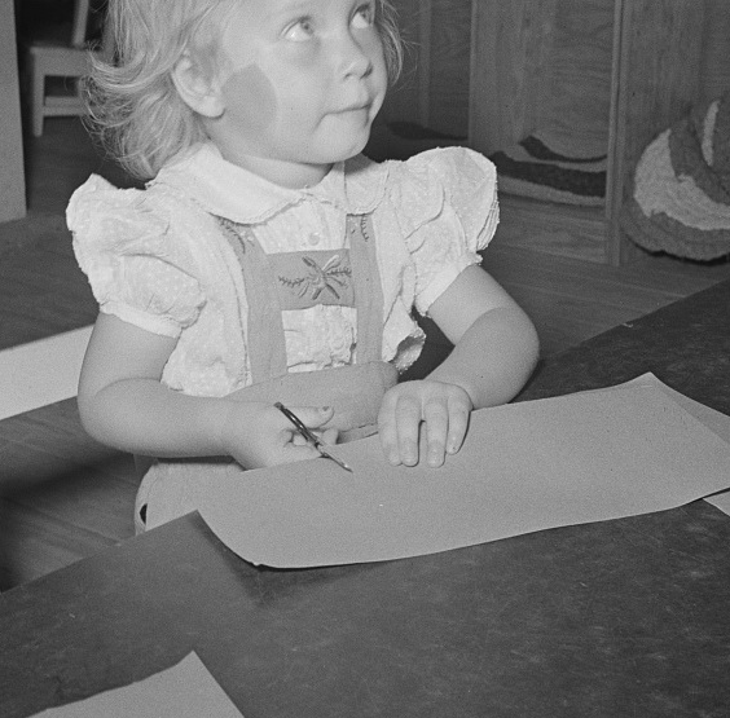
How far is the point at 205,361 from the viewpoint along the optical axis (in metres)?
1.38

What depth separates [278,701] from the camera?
0.79 metres

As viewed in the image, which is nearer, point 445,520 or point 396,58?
point 445,520

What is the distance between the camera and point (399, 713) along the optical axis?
2.56 feet

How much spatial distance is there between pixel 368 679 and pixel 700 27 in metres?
3.79

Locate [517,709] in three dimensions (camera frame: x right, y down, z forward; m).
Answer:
(0.08, 0.18, 0.78)

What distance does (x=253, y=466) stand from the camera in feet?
3.68

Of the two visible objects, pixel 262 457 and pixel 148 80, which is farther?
pixel 148 80

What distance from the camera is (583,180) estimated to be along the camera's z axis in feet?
14.7

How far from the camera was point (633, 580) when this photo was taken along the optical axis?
934 millimetres

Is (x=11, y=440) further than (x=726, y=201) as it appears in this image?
No

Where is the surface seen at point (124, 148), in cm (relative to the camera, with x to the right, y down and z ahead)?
(-24, -21, 145)

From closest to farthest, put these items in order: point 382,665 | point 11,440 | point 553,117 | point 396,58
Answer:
point 382,665
point 396,58
point 11,440
point 553,117

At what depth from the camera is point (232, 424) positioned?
1.14 meters

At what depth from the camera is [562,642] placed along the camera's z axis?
86 centimetres

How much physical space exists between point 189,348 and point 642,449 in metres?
0.46

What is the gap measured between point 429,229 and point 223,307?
0.24 m

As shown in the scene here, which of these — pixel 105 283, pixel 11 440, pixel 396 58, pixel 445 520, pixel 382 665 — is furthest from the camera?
pixel 11 440

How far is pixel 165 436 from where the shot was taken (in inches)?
47.0

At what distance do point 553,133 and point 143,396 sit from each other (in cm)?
378

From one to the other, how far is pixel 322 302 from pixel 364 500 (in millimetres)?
442

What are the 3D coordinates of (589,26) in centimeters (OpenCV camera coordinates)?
(72, -107, 472)

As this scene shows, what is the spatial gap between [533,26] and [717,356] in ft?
11.7
